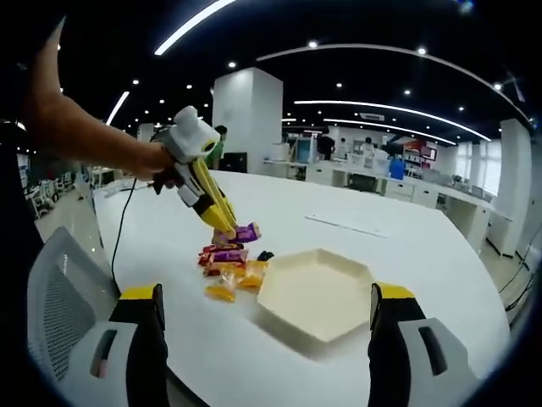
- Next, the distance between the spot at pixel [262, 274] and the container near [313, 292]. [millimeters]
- around 99 millimetres
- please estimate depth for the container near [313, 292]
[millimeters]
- around 286 millimetres
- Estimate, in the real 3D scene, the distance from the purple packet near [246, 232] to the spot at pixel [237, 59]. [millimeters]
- around 3676 millimetres
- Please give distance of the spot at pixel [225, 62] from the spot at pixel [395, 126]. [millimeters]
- around 5842 millimetres
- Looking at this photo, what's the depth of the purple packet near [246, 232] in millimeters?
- around 289 millimetres
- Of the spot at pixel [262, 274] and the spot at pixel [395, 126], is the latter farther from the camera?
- yes
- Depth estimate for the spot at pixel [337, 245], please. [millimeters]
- around 447 millimetres
